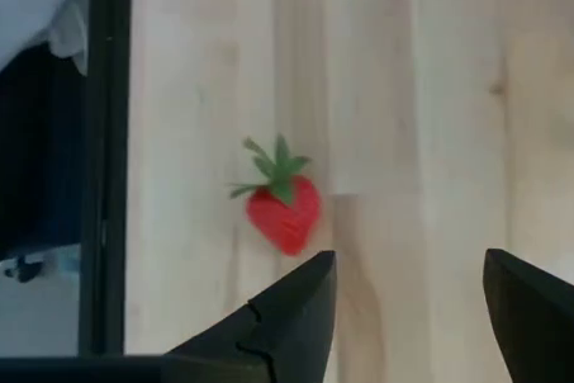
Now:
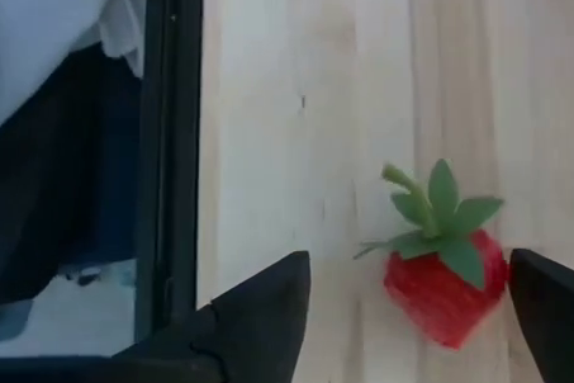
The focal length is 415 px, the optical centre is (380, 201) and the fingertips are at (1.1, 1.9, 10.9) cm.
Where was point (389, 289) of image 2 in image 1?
[251, 217]
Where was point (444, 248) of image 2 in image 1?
[280, 189]
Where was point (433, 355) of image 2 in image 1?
[282, 261]
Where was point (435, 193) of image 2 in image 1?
[278, 156]
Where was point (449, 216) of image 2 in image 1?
[281, 168]
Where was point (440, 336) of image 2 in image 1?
[283, 247]
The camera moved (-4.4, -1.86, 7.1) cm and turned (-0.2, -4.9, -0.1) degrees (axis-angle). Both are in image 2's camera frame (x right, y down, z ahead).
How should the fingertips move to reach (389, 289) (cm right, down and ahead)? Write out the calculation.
Same point in image 1: (251, 217)
Lens distortion: small
With the camera's turn undone = (251, 217) rotated by (0.2, 4.9, 0.1) degrees = (289, 215)
Parallax in x = 289 − 389 = -100 px
Pixels from centre = 289 − 380 = -91 px
Depth = (focal length × move right − pixels from centre × move ahead) ÷ parallax = (415 × (-4.4) − (-91) × 7.1) ÷ (-100) = (-1826 − (-646.1)) ÷ (-100) = -1179.9 ÷ (-100) = 11.8 cm
Right of the camera = (x − centre x) × depth ÷ focal length = (389 − 380) × 11.8 ÷ 415 = 0.3 cm
Down from the camera = (y − centre y) × depth ÷ focal length = (289 − 201) × 11.8 ÷ 415 = 2.5 cm
From the fingertips = (right, down, depth) − fingertips = (0.3, 2.5, 11.8) − (1.1, 1.9, 10.9) = (-0.8, 0.6, 0.9) cm
Would the fingertips close on that exact spot? maybe
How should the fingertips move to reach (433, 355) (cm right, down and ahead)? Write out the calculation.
Same point in image 1: (282, 261)
Lens distortion: small
With the camera's turn undone = (282, 261) rotated by (0.2, 4.9, 0.1) degrees = (319, 258)
Parallax in x = 319 − 433 = -114 px
Pixels from centre = 319 − 380 = -61 px
Depth = (focal length × move right − pixels from centre × move ahead) ÷ parallax = (415 × (-4.4) − (-61) × 7.1) ÷ (-114) = (-1826 − (-433.1)) ÷ (-114) = -1392.9 ÷ (-114) = 12.2 cm
Right of the camera = (x − centre x) × depth ÷ focal length = (433 − 380) × 12.2 ÷ 415 = 1.6 cm
Down from the camera = (y − centre y) × depth ÷ focal length = (355 − 201) × 12.2 ÷ 415 = 4.5 cm
From the fingertips = (right, down, depth) − fingertips = (1.6, 4.5, 12.2) − (1.1, 1.9, 10.9) = (0.5, 2.6, 1.3) cm
Would the fingertips close on that exact spot? no
